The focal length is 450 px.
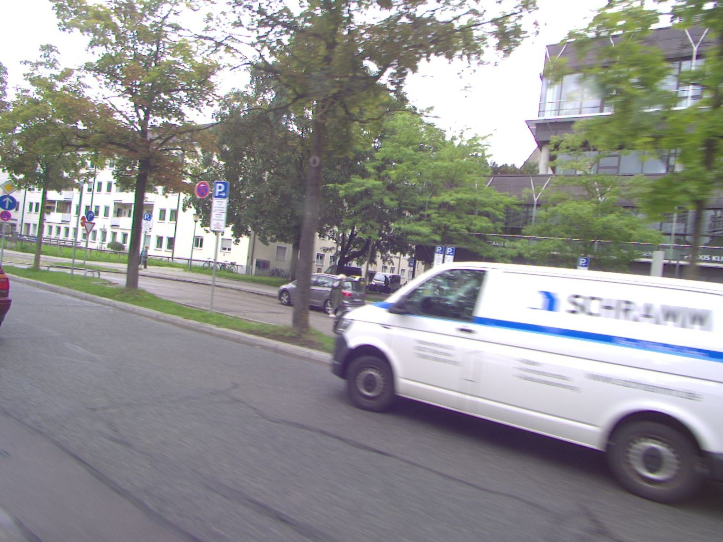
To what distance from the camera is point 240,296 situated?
2088cm

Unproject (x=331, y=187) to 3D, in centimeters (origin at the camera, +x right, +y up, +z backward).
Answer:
(-172, 469, -2641)

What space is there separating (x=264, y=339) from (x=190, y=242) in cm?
4122

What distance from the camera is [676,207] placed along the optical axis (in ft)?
19.5

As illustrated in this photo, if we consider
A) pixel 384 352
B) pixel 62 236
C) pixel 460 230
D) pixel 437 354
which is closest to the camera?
pixel 437 354

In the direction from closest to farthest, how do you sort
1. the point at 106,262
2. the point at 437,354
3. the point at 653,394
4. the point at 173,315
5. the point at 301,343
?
the point at 653,394
the point at 437,354
the point at 301,343
the point at 173,315
the point at 106,262

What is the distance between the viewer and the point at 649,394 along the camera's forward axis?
3808 mm

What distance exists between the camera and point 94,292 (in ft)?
44.7

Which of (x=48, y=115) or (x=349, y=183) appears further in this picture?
(x=349, y=183)

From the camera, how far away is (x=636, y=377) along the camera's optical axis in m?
3.90

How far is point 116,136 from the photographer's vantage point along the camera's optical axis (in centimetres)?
1277

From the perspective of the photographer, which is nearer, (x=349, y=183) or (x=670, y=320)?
(x=670, y=320)

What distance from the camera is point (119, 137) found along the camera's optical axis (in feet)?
40.9

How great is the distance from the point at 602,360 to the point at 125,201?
58.6 metres

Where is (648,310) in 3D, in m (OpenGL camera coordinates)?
(2.65, -0.36, -4.01)

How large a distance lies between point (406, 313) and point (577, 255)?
18016 mm

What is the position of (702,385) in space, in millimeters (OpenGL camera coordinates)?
(2892, -933, -3641)

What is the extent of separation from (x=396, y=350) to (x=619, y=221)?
16.3 meters

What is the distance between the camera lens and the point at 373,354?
5.71 metres

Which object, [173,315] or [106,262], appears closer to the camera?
[173,315]

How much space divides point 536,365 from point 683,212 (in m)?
4.02

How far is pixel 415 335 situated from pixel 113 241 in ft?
193

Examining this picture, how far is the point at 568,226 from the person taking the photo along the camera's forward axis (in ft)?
66.1
